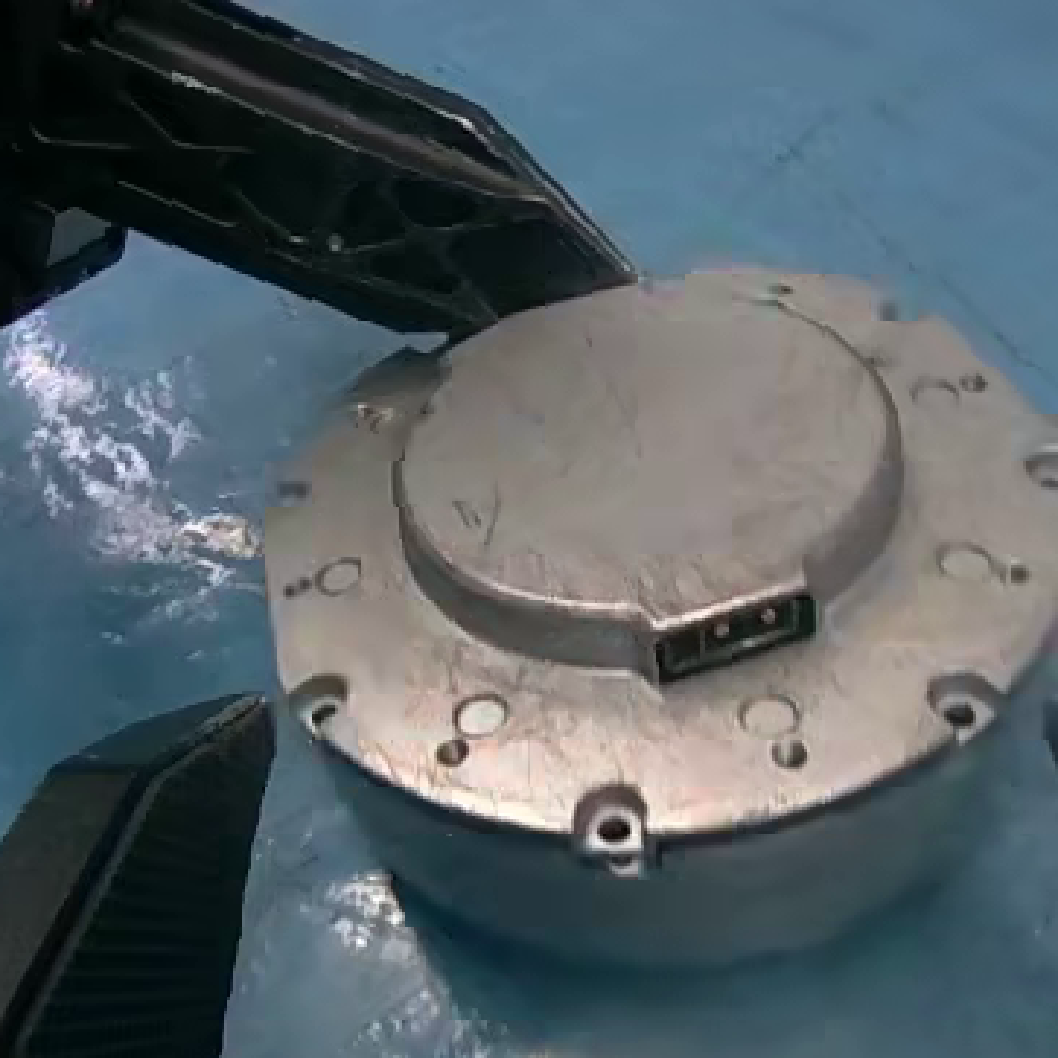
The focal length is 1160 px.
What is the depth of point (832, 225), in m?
0.229
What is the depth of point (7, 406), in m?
0.229
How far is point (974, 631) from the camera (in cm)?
11.1
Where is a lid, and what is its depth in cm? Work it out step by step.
Pixel: (654, 470)
Edges: (269, 616), (1056, 616)
Size in the image = 1056 − 269 = 787 px
Actual size ≈ 8.1 cm
Distance from the camera = focal length × actual size ÷ size in the image = 1160 × 8.1 ÷ 787 = 11.9 cm
